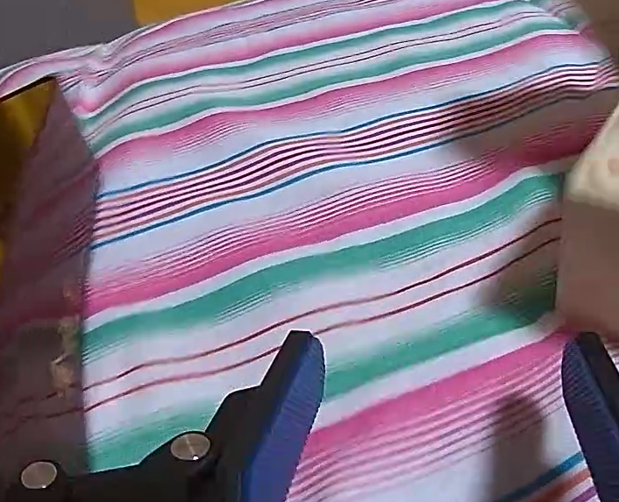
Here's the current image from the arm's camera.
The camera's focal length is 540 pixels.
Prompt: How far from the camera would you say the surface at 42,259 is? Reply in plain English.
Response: About 15.9 cm.

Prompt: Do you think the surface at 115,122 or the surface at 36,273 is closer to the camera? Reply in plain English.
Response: Going with the surface at 36,273.

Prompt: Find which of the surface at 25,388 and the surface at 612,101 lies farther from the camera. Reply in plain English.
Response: I'd go with the surface at 612,101.

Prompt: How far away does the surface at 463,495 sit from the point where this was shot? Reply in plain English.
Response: I'd say 11.8 cm.

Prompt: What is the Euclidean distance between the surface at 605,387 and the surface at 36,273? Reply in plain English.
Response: Somewhere around 15.4 cm.

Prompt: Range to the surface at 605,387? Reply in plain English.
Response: Its depth is about 8.5 cm.

